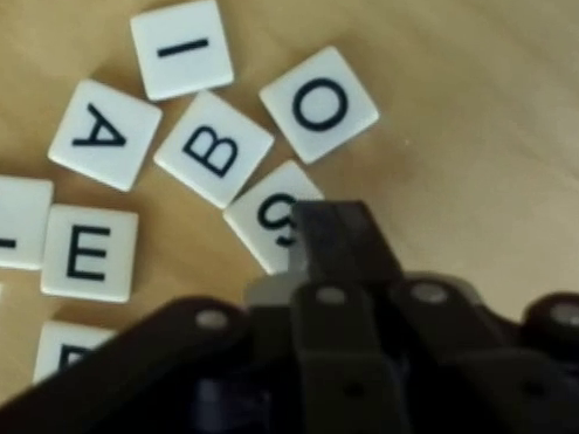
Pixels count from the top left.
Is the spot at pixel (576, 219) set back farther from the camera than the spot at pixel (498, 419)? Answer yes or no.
yes

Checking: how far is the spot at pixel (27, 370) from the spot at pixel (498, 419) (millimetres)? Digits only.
110

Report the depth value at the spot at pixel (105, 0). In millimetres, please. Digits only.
178

